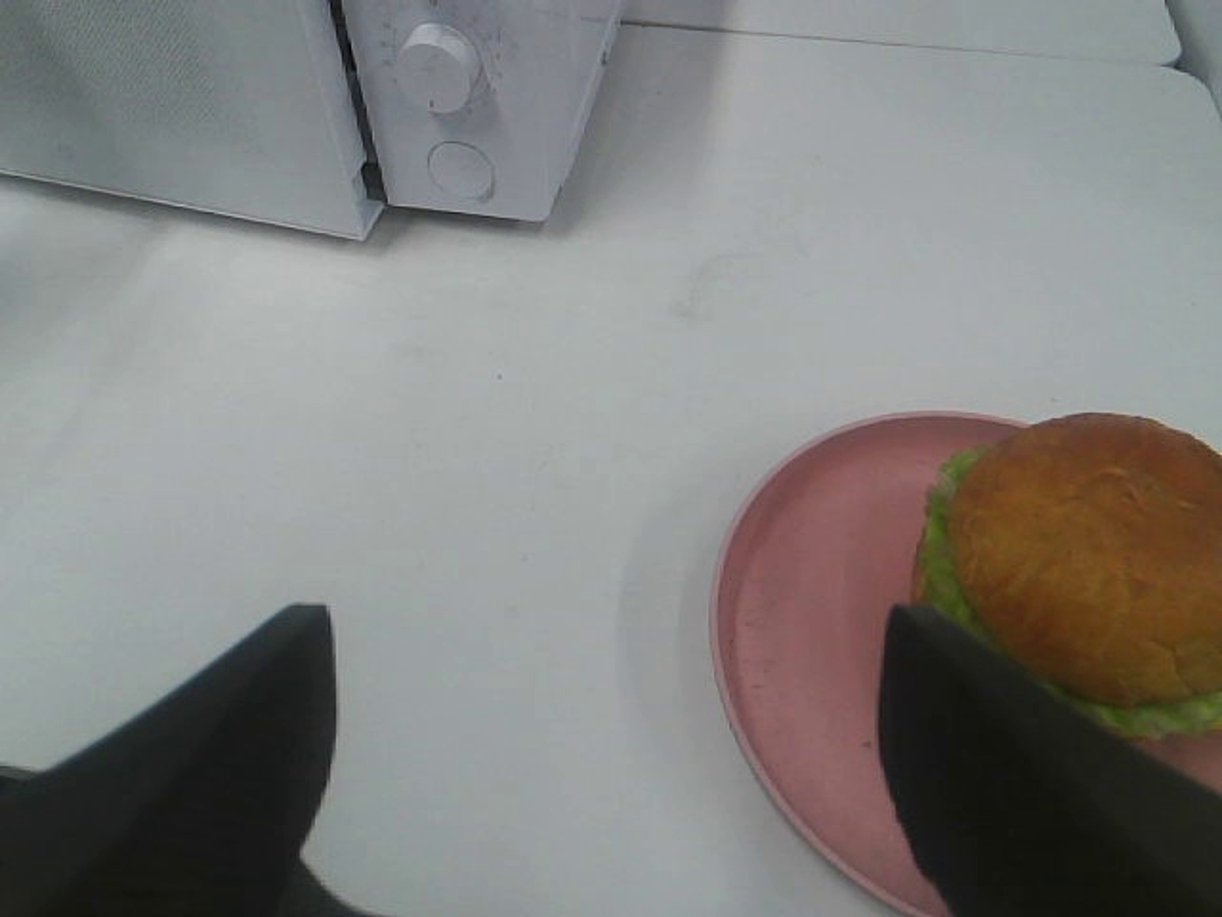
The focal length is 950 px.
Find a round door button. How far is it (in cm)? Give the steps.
Location: (440, 65)
Edge pixels: (402, 51), (475, 84)
Apparent size = √((475 − 402)² + (84 − 51)²) = 80 px
True size ≈ 3.5 cm
Depth = focal length × true size ÷ apparent size = 950 × 3.5 ÷ 80 = 41.6 cm
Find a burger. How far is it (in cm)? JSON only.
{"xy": [1072, 543], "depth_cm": 26.4}
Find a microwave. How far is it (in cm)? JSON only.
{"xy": [291, 113], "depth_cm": 48.4}
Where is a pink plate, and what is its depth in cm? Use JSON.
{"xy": [821, 545], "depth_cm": 38.6}
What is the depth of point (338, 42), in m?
0.46
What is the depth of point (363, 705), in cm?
35.8
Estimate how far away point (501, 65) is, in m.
0.45
